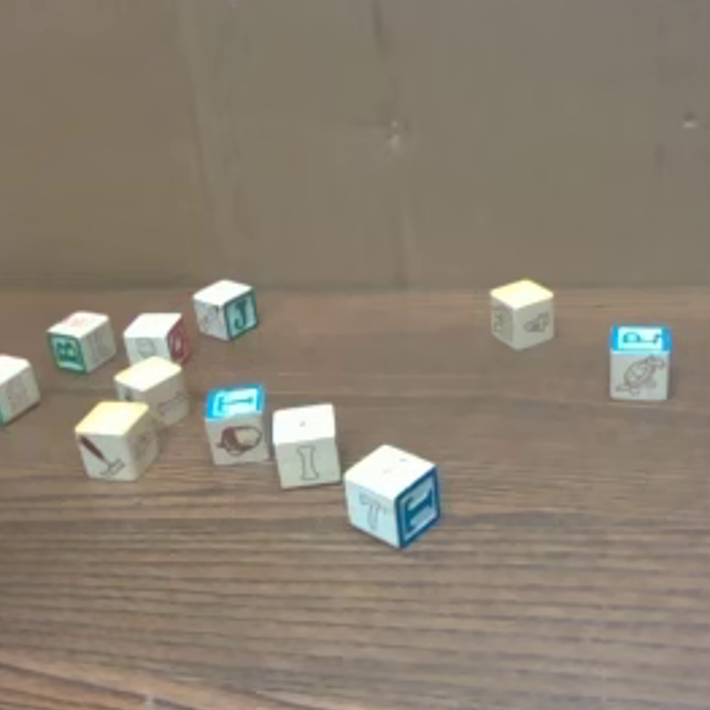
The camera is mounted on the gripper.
Query: how wide would u say the printed cube at (x=392, y=476) is
(A) 7.4 centimetres (B) 4.1 centimetres
Result: B
Query: Guess how far the green-faced cube at (x=4, y=395) is from the lens.
(A) 36.1 centimetres (B) 53.6 centimetres
Result: B
